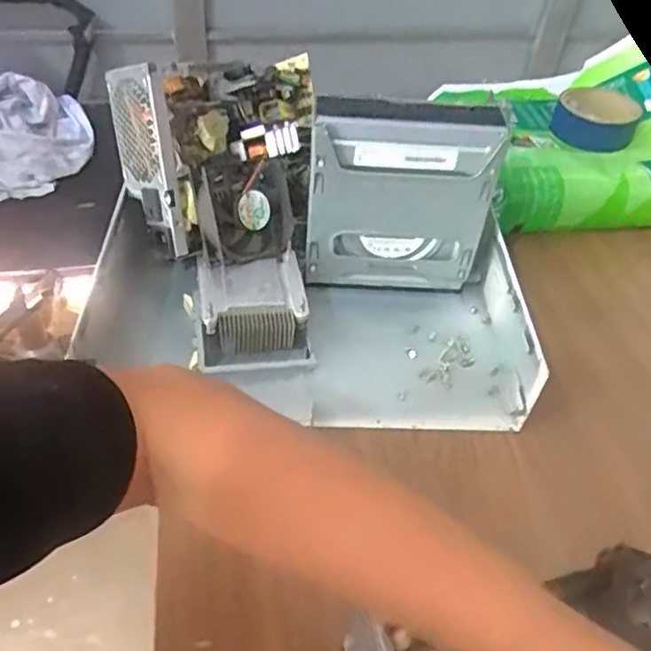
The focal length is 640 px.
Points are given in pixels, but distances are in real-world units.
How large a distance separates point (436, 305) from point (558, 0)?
1062 millimetres

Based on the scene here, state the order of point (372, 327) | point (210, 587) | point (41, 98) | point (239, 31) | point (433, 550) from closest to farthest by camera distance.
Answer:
point (433, 550) → point (210, 587) → point (372, 327) → point (41, 98) → point (239, 31)

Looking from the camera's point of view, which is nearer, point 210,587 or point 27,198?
point 210,587

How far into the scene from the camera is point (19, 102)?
1105mm

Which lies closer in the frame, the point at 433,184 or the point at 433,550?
the point at 433,550

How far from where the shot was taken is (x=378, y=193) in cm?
51.4

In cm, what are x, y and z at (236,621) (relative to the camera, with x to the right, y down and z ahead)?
(-5.2, 17.2, 37.5)

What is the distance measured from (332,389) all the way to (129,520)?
753mm

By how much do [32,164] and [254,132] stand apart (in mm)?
589

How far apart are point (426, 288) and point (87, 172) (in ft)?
2.509

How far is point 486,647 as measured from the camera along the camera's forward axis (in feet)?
0.811

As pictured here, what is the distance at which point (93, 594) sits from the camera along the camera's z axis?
106.4 centimetres

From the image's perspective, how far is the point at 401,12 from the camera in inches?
54.84

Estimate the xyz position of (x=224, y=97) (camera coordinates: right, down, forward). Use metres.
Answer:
(-0.095, -0.215, 0.606)

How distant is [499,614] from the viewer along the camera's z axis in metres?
0.251

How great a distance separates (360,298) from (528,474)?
0.209m

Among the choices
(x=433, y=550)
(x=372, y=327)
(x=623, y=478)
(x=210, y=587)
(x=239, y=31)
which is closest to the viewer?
(x=433, y=550)

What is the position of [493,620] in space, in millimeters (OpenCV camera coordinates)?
(65, 115, 250)

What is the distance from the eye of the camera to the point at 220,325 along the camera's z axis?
49.5cm

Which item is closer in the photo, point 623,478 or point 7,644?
point 623,478

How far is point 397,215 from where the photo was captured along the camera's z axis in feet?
1.744

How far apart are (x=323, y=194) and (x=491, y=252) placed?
16.1 centimetres

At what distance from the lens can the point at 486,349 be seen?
54.0cm
